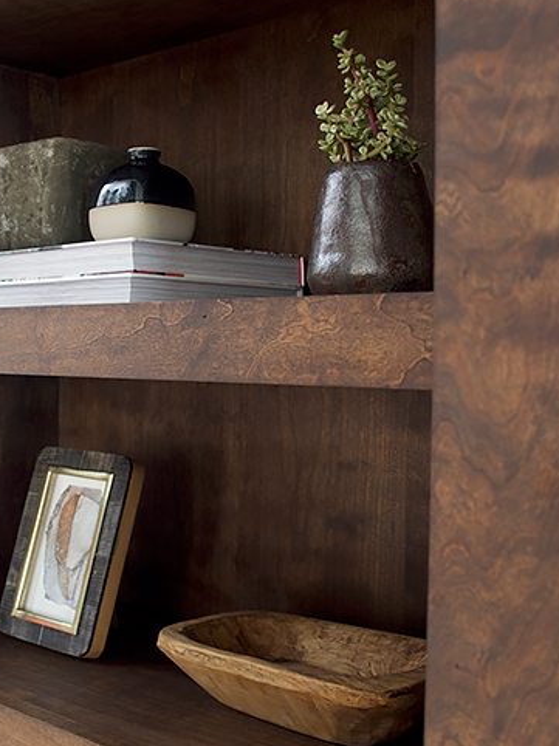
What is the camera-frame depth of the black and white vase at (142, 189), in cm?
96.2
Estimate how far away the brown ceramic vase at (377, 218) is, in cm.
75.8
